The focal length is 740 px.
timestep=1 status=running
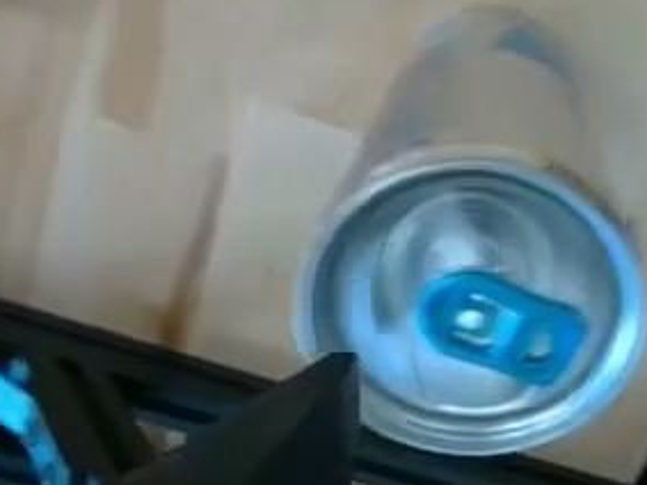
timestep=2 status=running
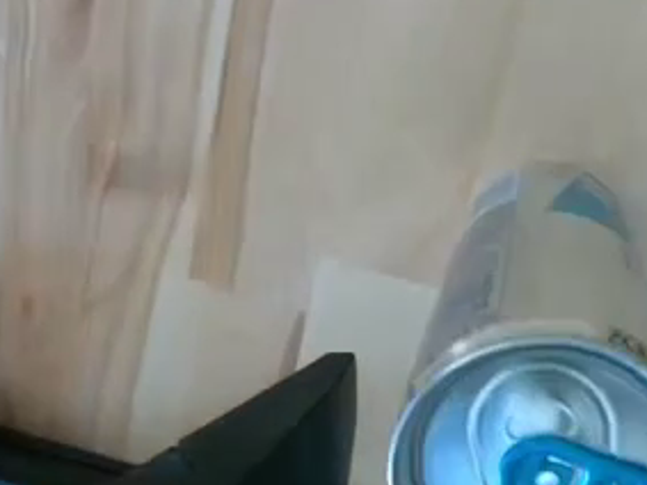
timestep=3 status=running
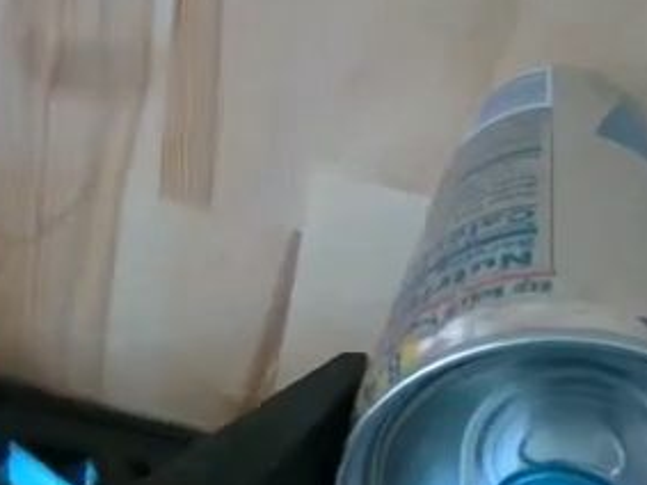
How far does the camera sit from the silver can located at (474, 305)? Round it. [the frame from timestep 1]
About 10 cm
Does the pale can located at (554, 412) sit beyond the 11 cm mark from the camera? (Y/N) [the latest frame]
N
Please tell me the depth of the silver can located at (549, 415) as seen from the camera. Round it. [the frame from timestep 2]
About 11 cm
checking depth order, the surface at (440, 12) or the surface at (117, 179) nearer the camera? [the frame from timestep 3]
The surface at (440, 12)
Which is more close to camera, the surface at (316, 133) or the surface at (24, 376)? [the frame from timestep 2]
The surface at (316, 133)
